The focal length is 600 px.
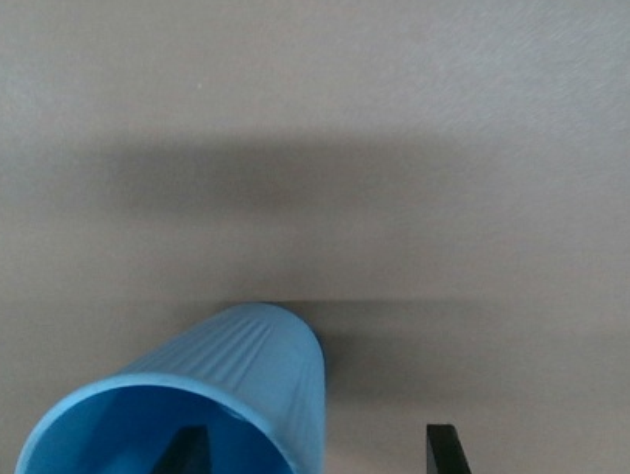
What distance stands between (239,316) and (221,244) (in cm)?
3.6

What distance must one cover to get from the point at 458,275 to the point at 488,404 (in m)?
0.058

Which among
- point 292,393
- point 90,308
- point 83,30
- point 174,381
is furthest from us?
point 90,308

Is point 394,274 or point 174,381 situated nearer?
point 174,381

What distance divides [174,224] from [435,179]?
0.358 ft

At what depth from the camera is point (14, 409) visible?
11.23 inches

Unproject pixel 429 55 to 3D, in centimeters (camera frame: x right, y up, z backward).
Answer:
(4.3, 6.9, -22.6)

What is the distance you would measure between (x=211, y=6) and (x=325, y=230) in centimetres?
9.8

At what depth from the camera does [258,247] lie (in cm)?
25.1

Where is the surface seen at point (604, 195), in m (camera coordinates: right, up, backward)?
(0.112, 0.016, -0.225)

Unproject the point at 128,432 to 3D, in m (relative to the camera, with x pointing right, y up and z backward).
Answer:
(-0.062, -0.065, -0.204)

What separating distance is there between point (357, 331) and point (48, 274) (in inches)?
5.38

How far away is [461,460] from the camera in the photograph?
133 mm

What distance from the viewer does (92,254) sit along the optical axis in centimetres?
26.4

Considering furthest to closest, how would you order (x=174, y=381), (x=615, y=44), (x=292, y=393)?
(x=615, y=44)
(x=292, y=393)
(x=174, y=381)

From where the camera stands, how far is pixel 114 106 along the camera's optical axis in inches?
9.81

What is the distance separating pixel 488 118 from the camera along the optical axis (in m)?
0.227

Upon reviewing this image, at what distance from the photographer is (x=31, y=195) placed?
0.263m

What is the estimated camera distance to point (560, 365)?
241mm

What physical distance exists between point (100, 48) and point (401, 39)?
0.120 meters

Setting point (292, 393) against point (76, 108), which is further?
point (76, 108)

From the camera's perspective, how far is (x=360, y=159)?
0.237 metres
